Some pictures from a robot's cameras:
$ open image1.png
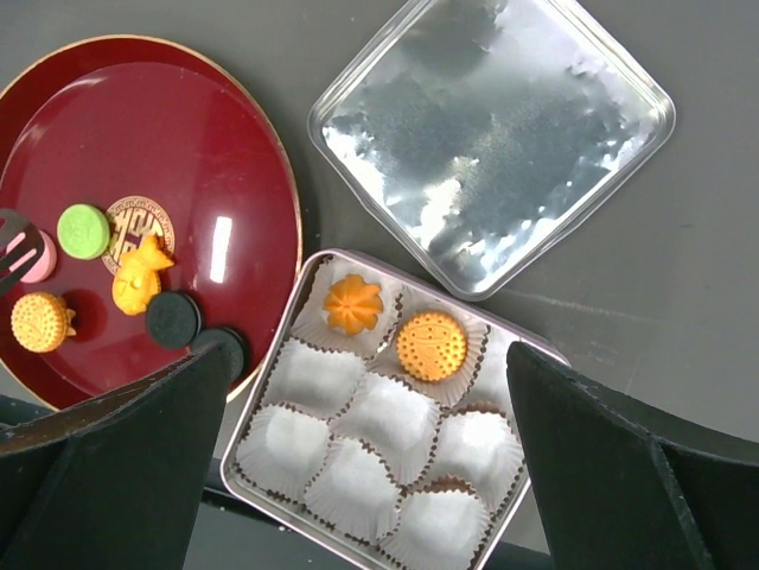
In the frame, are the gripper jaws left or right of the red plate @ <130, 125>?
right
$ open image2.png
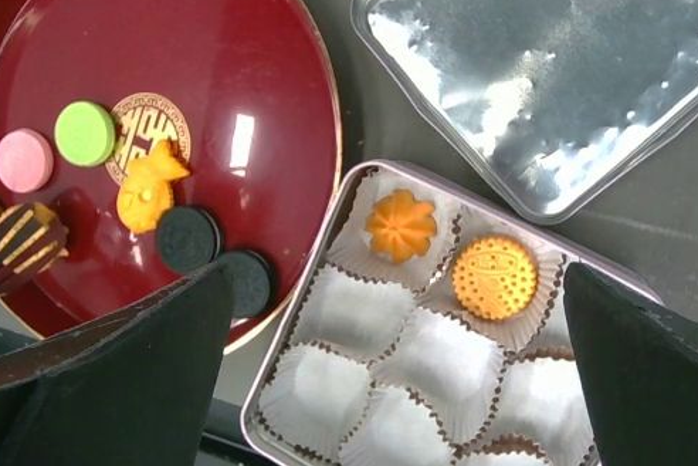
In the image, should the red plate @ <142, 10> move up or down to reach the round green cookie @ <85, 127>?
down
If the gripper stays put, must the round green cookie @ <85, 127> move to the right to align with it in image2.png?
yes
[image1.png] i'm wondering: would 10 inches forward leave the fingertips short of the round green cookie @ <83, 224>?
no
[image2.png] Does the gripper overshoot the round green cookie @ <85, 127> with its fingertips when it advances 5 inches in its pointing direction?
no
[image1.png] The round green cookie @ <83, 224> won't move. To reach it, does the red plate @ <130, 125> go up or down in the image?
down
